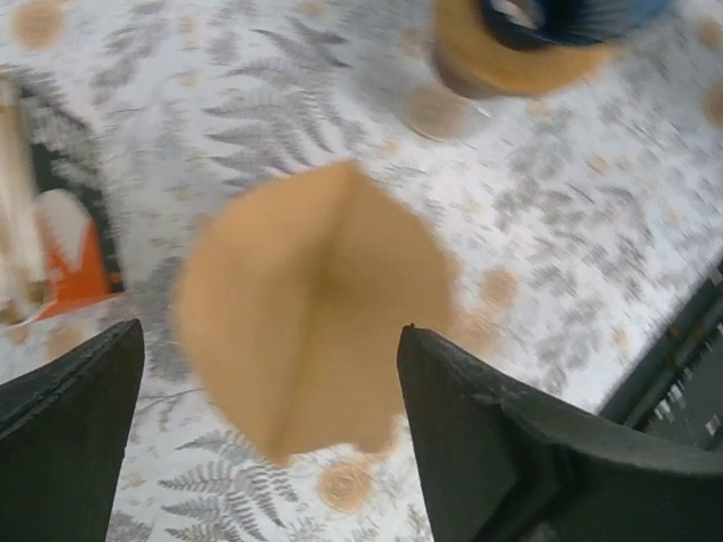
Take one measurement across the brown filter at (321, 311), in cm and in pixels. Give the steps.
Actual span ~ 10.4 cm
Opposite edges: (221, 412), (415, 218)
Apparent span = sqrt((415 - 221)**2 + (412 - 218)**2) = 274 px
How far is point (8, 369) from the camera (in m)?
0.445
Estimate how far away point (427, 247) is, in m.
0.214
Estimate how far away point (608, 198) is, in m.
0.430
